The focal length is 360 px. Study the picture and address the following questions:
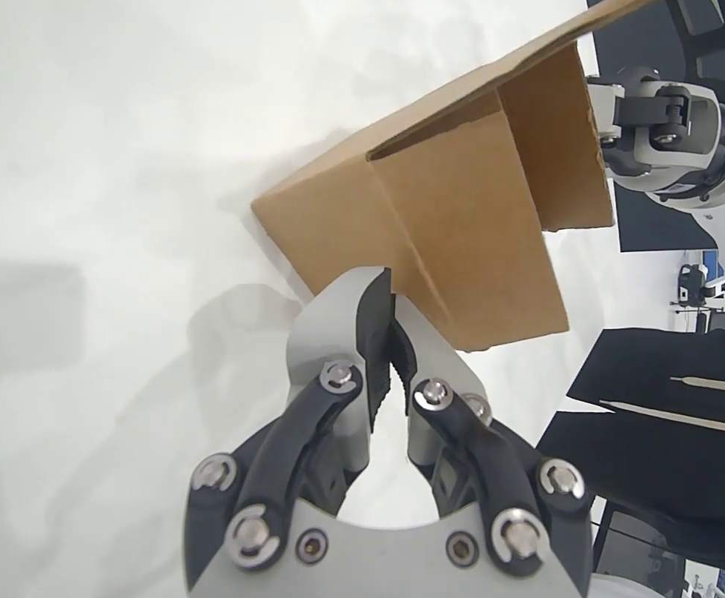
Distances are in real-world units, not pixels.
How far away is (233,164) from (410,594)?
15.9cm

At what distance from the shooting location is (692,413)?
1.723 ft

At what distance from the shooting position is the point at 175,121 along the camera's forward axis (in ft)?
0.462

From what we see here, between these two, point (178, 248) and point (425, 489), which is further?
point (425, 489)

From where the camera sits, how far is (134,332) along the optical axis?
0.134 meters

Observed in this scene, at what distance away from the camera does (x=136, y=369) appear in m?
0.135

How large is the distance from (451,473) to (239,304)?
11.6cm

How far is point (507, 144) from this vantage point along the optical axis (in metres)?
0.096

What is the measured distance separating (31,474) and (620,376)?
81.1 cm

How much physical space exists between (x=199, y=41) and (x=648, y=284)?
474.5 cm

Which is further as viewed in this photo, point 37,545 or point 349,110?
point 349,110

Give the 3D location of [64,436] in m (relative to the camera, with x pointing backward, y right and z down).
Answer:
(-0.121, -0.101, 0.047)

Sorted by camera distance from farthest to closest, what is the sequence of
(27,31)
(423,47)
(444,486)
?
(423,47), (27,31), (444,486)

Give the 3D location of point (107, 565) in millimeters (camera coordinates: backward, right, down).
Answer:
(-127, -94, 98)

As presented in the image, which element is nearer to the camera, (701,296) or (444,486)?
(444,486)

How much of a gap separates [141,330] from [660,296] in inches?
217.60

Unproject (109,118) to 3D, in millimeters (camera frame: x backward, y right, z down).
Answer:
(-127, -91, -65)

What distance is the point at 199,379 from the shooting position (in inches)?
5.85

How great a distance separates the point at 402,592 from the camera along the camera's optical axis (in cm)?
5.2

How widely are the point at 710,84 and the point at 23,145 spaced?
331 millimetres

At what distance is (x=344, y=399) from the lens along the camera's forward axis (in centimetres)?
8.1

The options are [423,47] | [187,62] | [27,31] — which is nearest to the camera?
[27,31]

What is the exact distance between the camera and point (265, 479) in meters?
0.067
